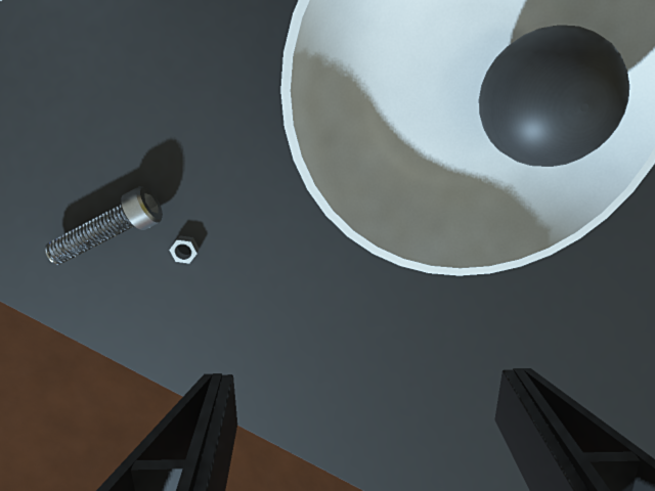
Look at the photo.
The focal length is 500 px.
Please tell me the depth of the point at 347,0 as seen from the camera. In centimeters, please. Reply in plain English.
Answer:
It's 16.0 centimeters away.
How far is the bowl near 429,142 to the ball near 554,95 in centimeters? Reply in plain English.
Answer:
Straight line: 5.3 centimeters.
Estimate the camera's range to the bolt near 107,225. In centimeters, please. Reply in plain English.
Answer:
Approximately 18.7 centimeters.
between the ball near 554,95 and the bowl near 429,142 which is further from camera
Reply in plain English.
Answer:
The bowl, I'd say.
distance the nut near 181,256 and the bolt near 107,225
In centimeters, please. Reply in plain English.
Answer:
Just about 3.1 centimeters.
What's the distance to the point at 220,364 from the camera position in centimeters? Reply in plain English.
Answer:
22.8 centimeters.
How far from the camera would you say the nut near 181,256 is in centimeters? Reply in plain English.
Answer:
It's 20.3 centimeters away.
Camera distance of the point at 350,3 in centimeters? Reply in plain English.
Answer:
Roughly 16.1 centimeters.
